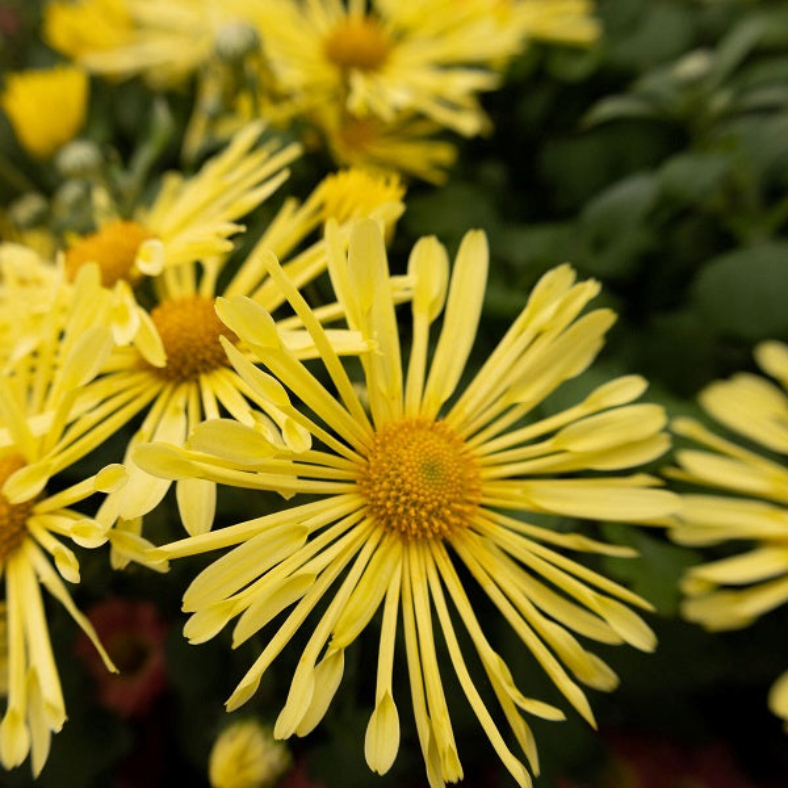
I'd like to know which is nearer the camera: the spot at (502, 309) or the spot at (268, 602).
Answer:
the spot at (268, 602)
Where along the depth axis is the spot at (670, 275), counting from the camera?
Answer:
23.6 cm
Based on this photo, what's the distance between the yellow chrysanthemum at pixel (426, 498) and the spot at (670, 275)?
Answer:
8.5 cm
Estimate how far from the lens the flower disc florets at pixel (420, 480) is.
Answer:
17.4 cm
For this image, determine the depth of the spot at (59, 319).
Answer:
17.7 cm
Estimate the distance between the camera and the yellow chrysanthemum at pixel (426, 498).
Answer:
17.3 cm
